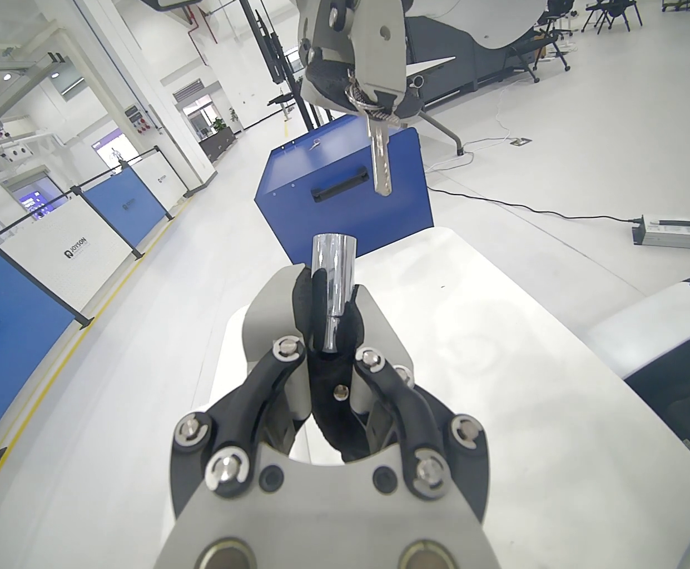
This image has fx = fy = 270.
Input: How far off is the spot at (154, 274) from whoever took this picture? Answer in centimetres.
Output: Close to 294.1 centimetres.
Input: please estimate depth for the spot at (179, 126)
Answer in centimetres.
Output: I'd estimate 503.3 centimetres.
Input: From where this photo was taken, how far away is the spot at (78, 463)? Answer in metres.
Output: 1.246 metres from the camera.
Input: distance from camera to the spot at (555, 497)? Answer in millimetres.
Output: Depth: 240 millimetres.
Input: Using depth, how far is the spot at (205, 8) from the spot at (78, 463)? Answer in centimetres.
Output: The distance is about 755.7 centimetres.
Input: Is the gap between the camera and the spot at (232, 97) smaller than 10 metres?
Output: Yes
